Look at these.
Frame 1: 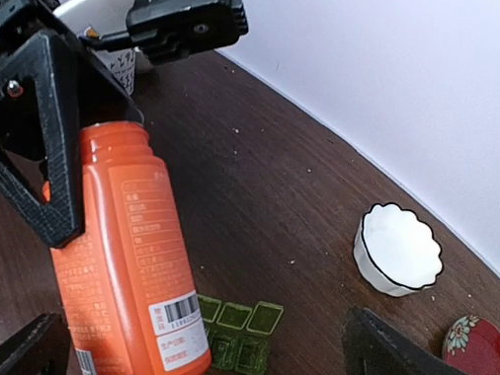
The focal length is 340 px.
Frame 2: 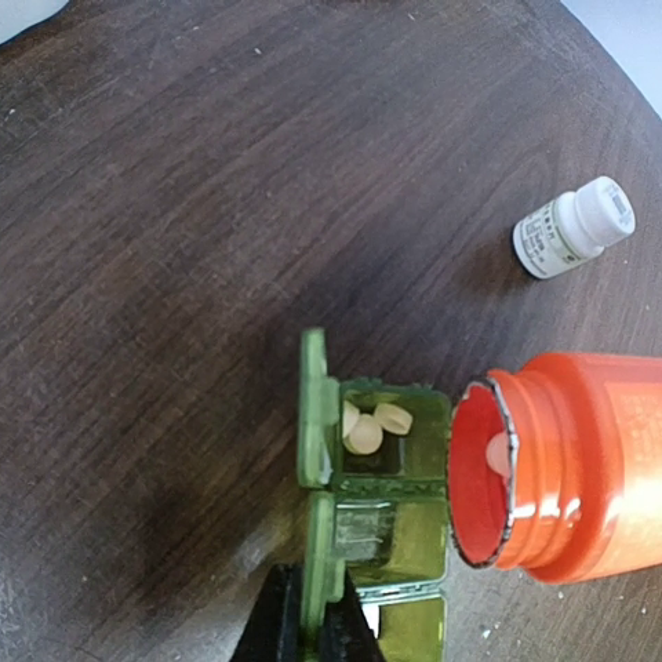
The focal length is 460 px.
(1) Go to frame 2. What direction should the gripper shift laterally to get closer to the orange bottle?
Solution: right
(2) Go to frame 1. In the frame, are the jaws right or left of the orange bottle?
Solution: right
